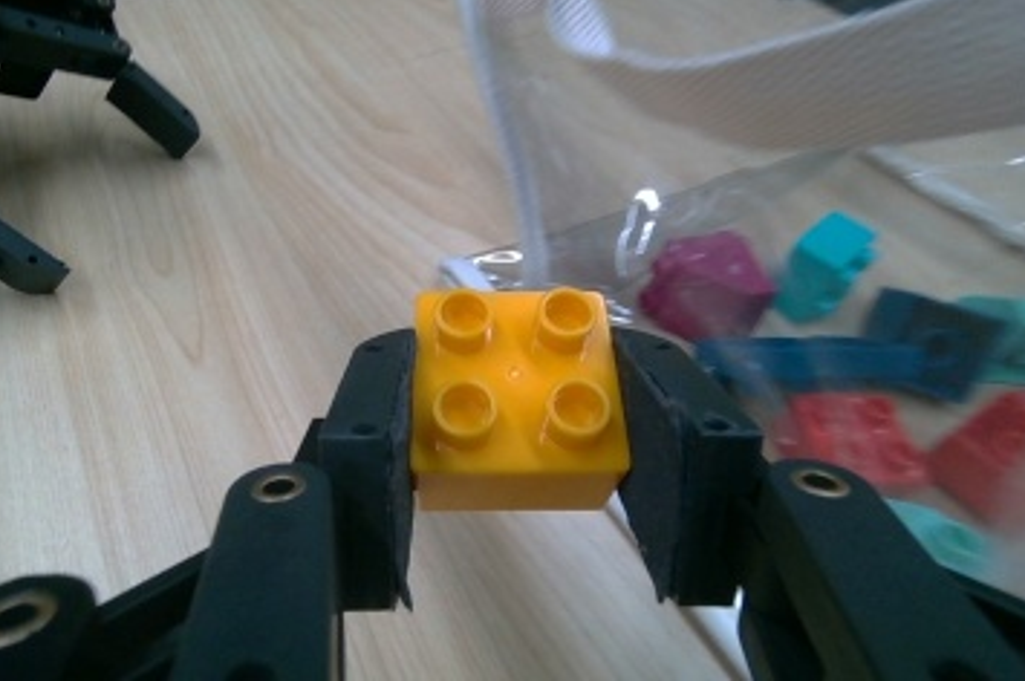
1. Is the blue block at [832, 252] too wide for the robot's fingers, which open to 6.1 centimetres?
no
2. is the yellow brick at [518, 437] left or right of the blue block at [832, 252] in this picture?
left
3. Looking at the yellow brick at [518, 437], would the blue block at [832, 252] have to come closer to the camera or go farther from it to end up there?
closer
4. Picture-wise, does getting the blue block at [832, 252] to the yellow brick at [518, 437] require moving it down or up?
down
